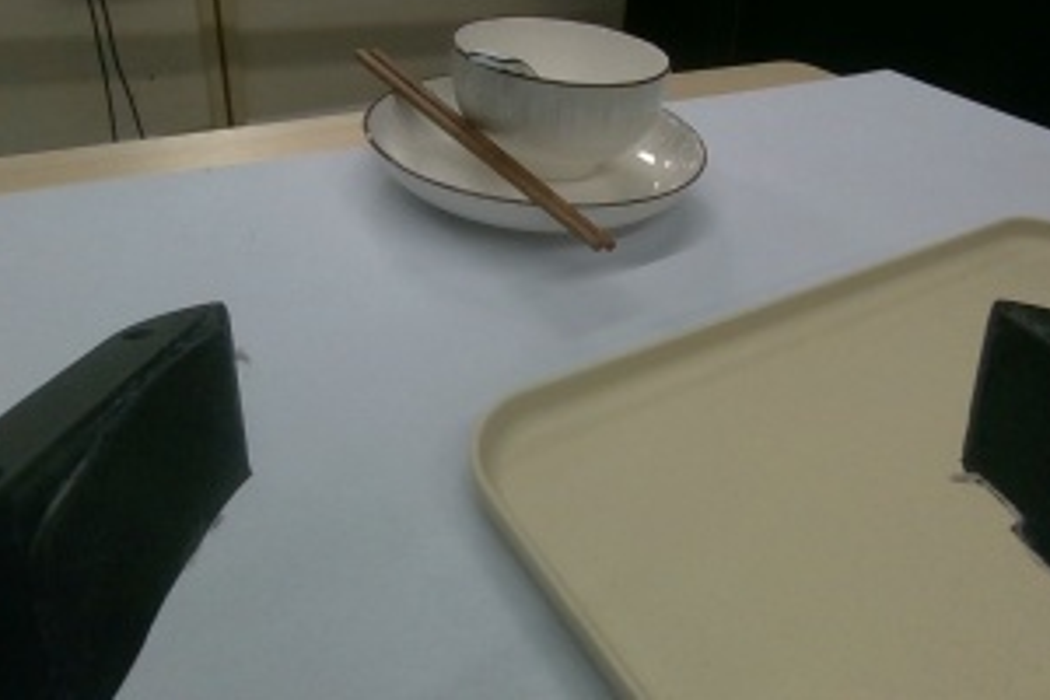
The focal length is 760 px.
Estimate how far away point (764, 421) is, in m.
0.27
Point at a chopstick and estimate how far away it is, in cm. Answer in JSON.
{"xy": [488, 148], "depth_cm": 36.3}
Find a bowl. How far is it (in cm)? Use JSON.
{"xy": [561, 61], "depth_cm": 43.0}
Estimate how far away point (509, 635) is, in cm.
19.6
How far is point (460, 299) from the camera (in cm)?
32.3
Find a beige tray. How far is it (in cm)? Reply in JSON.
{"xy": [768, 551], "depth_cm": 22.3}
